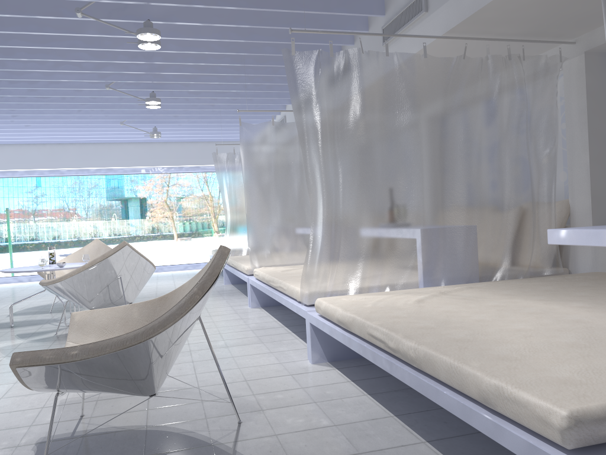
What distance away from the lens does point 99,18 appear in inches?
157

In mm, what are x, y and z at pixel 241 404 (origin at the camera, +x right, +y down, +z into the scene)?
(-289, 828, 2452)

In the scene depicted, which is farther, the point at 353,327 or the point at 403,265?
the point at 403,265

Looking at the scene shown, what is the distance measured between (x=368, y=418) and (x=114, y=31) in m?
3.73

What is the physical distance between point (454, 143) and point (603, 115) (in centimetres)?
112

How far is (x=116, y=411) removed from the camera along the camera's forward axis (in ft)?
8.05

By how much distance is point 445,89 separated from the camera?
3.41 metres

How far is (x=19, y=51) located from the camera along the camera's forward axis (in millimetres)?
4801

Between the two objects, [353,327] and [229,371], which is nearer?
[353,327]

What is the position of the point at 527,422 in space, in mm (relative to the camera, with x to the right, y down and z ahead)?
(537, 466, 1255)

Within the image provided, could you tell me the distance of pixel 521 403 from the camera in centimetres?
127

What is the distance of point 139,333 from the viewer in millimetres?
1762

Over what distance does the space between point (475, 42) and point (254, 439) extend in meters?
2.96

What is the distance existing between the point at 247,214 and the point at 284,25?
6.02 ft

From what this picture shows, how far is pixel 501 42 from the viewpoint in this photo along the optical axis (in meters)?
3.64

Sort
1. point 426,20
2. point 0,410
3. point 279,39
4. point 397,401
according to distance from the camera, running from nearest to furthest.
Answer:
1. point 397,401
2. point 0,410
3. point 426,20
4. point 279,39

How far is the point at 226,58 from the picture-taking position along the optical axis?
5.29 meters

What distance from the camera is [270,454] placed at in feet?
6.29

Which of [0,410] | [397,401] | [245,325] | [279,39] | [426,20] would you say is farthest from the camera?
[279,39]

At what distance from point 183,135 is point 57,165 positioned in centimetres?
235

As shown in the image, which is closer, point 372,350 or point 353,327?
point 372,350

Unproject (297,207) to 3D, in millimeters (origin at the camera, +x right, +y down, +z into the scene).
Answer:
(-52, -204, 5394)

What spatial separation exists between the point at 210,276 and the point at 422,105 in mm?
1912
